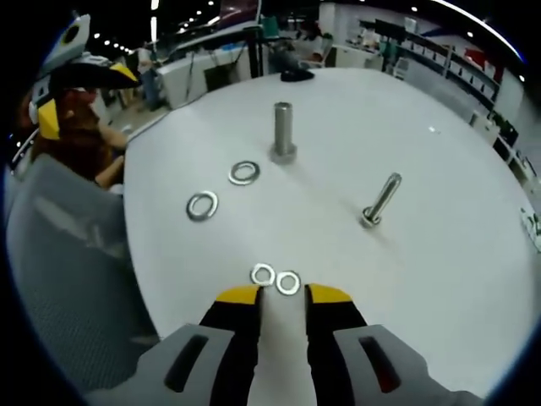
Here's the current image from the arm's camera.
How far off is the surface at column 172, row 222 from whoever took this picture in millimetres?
161 millimeters
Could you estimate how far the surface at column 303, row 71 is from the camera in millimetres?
398 millimeters
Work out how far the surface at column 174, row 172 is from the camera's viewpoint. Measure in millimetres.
204 millimeters
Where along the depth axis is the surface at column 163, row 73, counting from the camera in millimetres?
1252 millimeters
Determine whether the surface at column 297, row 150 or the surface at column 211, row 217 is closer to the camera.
the surface at column 211, row 217
